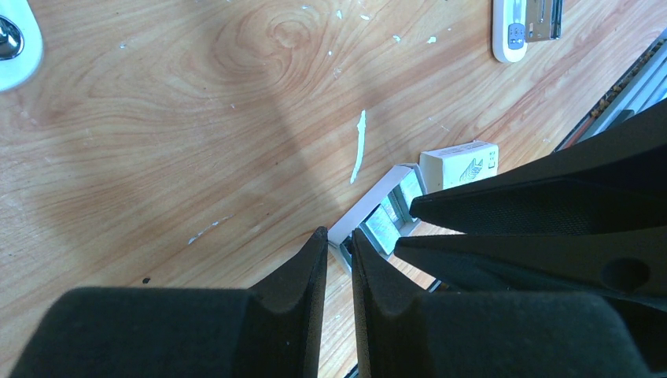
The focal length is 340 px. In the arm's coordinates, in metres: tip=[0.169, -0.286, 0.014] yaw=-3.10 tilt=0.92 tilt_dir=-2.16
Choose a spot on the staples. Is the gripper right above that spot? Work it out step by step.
Staples: at (384, 224)
Spot straight below the gripper: (332, 232)
Error right in the picture ≈ 0.025 m
Error up in the picture ≈ 0.002 m
Picture right, in the arm's axes = (cos(yaw), sin(yaw)) = (cos(-3.10), sin(-3.10)) = (-0.999, -0.042)
Picture up, in the arm's axes = (-sin(yaw), cos(yaw)) = (0.042, -0.999)
Move = error right * picture right + error up * picture up = 0.025 * (-0.999, -0.042) + 0.002 * (0.042, -0.999) = (-0.025, -0.003) m
Goal = tip + move = (0.169, -0.286) + (-0.025, -0.003) = (0.144, -0.289) m
Distance to move = sqrt((-0.025)^2 + (-0.003)^2) = 0.025 m
Lined up (within 0.02 m)? 0.025 >= 0.02, so no
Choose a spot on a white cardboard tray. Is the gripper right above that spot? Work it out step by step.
White cardboard tray: at (368, 206)
Spot straight below the gripper: (332, 232)
Error right in the picture ≈ 0.018 m
Error up in the picture ≈ 0.010 m
Picture right, in the arm's axes = (cos(yaw), sin(yaw)) = (cos(-3.10), sin(-3.10)) = (-0.999, -0.042)
Picture up, in the arm's axes = (-sin(yaw), cos(yaw)) = (0.042, -0.999)
Move = error right * picture right + error up * picture up = 0.018 * (-0.999, -0.042) + 0.010 * (0.042, -0.999) = (-0.018, -0.011) m
Goal = tip + move = (0.169, -0.286) + (-0.018, -0.011) = (0.151, -0.297) m
Distance to move = sqrt((-0.018)^2 + (-0.011)^2) = 0.021 m
Lined up (within 0.02 m)? 0.021 >= 0.02, so no
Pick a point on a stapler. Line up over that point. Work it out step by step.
Stapler: at (525, 24)
Spot straight below the gripper: (332, 232)
Error right in the picture ≈ 0.125 m
Error up in the picture ≈ 0.108 m
Picture right, in the arm's axes = (cos(yaw), sin(yaw)) = (cos(-3.10), sin(-3.10)) = (-0.999, -0.042)
Picture up, in the arm's axes = (-sin(yaw), cos(yaw)) = (0.042, -0.999)
Move = error right * picture right + error up * picture up = 0.125 * (-0.999, -0.042) + 0.108 * (0.042, -0.999) = (-0.120, -0.113) m
Goal = tip + move = (0.169, -0.286) + (-0.120, -0.113) = (0.049, -0.399) m
Distance to move = sqrt((-0.120)^2 + (-0.113)^2) = 0.165 m
Lined up to begin with (within 0.02 m)? 0.165 >= 0.02, so no
